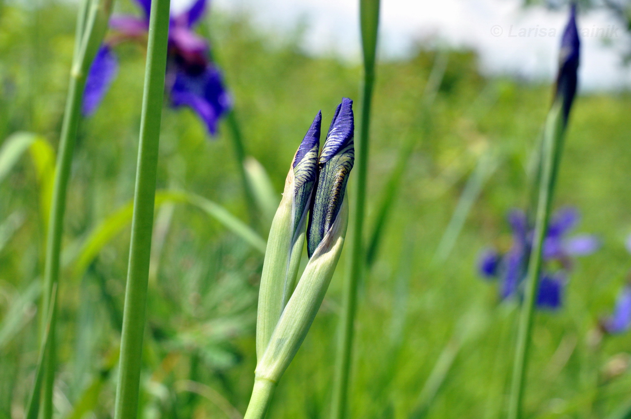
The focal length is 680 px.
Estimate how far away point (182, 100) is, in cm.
31.1
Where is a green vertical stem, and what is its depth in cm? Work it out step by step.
Position in the image: (241, 166)
Endpoints: (230, 111), (255, 226)
Apparent size = √((255 − 230)² + (226 − 111)²) = 118 px
Actual size ≈ 4.4 cm
Depth = focal length × actual size / apparent size = 680 × 4.4 / 118 = 25.4 cm
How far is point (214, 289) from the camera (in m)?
0.30
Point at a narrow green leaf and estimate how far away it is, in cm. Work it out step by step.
Position in the image: (262, 189)
Endpoints: (250, 157), (271, 221)
Apparent size = √((271 − 250)² + (221 − 157)²) = 67 px
Actual size ≈ 2.5 cm
Depth = focal length × actual size / apparent size = 680 × 2.5 / 67 = 25.4 cm
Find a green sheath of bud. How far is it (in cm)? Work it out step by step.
Position in the image: (286, 237)
Endpoints: (258, 358), (318, 112)
Apparent size = √((318 − 258)² + (358 − 112)²) = 253 px
Actual size ≈ 5.3 cm
Depth = focal length × actual size / apparent size = 680 × 5.3 / 253 = 14.2 cm
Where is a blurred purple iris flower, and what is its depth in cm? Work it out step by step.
Position in the image: (550, 256)
Endpoints: (484, 276), (594, 236)
Apparent size = √((594 − 484)² + (276 − 236)²) = 117 px
Actual size ≈ 7.1 cm
Depth = focal length × actual size / apparent size = 680 × 7.1 / 117 = 41.3 cm
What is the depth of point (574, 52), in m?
0.19
